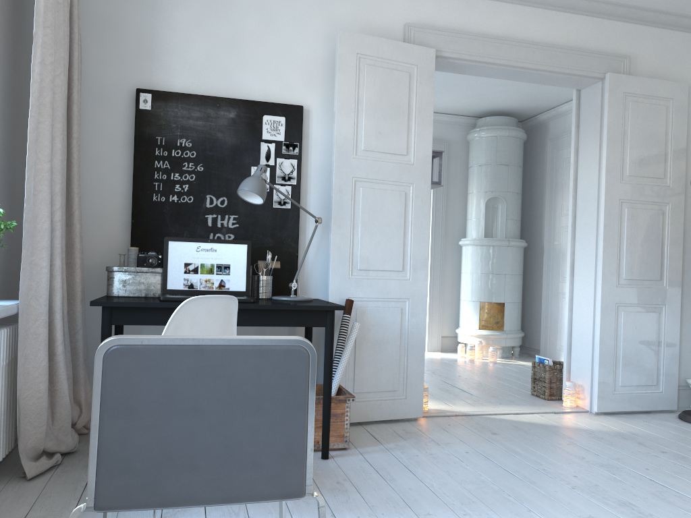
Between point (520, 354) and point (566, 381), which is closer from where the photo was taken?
point (566, 381)

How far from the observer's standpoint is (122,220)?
3.38 meters

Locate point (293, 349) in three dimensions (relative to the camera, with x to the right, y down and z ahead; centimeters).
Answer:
(-10, 16, 120)

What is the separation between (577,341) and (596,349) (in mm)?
228

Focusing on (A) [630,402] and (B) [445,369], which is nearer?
(A) [630,402]

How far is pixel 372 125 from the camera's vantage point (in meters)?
3.60

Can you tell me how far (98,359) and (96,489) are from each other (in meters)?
0.27

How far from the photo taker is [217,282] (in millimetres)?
3141

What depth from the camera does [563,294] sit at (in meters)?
6.44

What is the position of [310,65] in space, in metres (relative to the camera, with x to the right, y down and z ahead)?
(-0.21, -1.25, 3.65)

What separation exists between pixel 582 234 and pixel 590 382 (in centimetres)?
105

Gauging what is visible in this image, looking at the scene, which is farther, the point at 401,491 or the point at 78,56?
the point at 78,56

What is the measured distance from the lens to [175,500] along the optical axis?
1222 mm

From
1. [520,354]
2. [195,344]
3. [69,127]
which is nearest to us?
[195,344]

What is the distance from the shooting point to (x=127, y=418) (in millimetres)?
1157

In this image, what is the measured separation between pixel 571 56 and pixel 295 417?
3.71m

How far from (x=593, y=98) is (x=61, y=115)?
3462mm

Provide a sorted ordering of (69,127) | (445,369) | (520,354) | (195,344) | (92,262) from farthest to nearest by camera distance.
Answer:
(520,354) > (445,369) > (92,262) > (69,127) > (195,344)

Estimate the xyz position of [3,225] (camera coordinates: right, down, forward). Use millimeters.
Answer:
(-1276, -165, 2229)

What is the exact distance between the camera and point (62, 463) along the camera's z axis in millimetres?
2754

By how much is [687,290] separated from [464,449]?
7.72 feet

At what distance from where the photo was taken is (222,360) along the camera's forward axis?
1.17m

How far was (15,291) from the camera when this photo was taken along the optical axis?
307 cm
